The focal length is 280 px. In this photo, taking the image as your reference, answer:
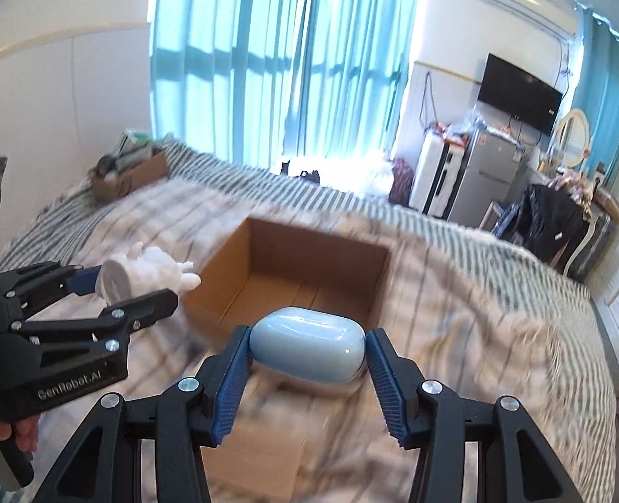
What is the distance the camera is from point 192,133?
1.194 metres

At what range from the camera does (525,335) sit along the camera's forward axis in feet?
1.113

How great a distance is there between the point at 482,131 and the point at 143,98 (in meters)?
1.962

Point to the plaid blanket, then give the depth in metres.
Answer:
[468, 319], 0.366 metres

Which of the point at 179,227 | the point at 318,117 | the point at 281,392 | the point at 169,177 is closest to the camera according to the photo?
the point at 281,392

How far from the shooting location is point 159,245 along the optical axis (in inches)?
17.77

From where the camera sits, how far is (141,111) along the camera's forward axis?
77.7 cm

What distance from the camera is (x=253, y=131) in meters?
1.747

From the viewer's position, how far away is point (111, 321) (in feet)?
0.357

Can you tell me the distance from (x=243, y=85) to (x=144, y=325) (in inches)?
66.79

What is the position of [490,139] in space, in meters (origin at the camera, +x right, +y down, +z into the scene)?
(1.257, -0.789, 1.509)

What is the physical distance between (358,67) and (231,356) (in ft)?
8.065

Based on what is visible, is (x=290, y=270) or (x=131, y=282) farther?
(x=290, y=270)

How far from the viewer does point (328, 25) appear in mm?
1747

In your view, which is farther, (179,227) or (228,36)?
(228,36)

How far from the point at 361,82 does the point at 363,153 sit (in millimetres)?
659

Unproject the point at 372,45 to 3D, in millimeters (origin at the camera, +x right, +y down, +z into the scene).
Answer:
(508, -1696, 1769)

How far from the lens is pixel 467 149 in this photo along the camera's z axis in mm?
1650
